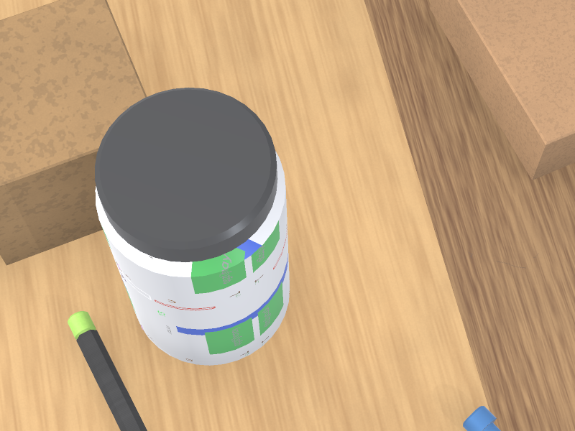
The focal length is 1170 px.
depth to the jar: 39 centimeters
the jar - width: 7 centimeters
